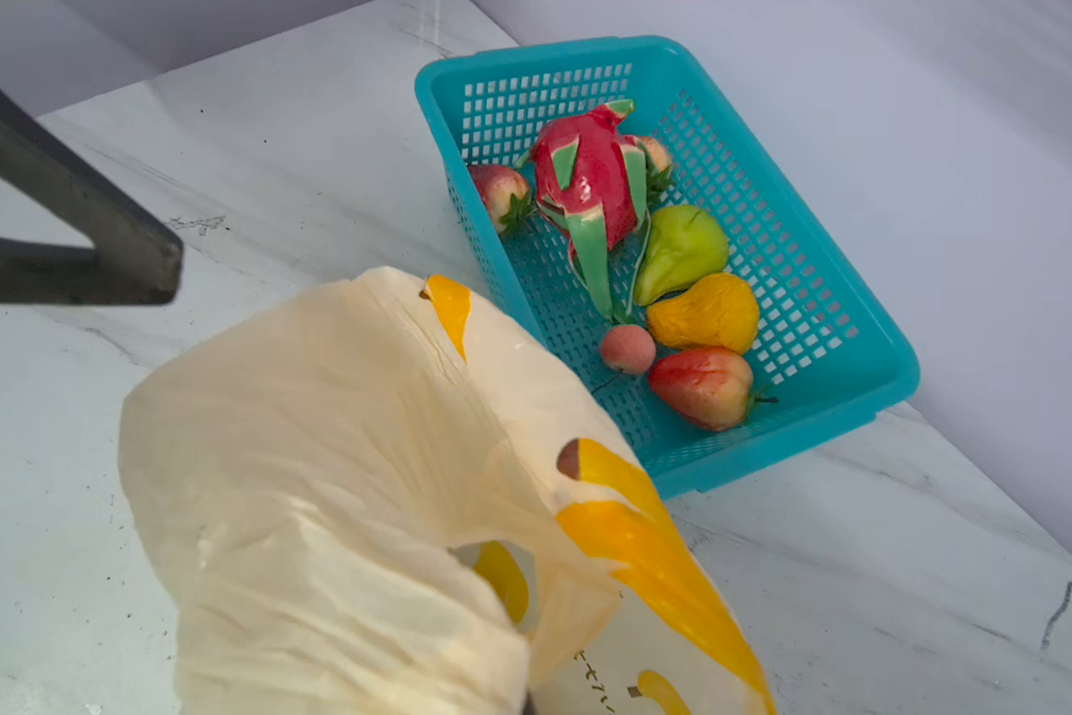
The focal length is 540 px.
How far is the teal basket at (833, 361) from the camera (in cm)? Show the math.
True span ≈ 36.0 cm
Edges: (498, 51), (799, 452)
Apparent span = √((799 − 498)² + (452 − 51)²) = 501 px
Distance = focal length × true span / apparent span = 540 × 36.0 / 501 = 38.8 cm
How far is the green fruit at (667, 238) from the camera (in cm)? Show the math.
True span ≈ 6.6 cm
Edges: (656, 211), (688, 287)
Apparent span = √((688 − 656)² + (287 − 211)²) = 82 px
Distance = focal length × true span / apparent span = 540 × 6.6 / 82 = 43.5 cm
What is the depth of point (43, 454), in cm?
35.8
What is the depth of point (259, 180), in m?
0.49
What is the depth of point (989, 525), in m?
0.44
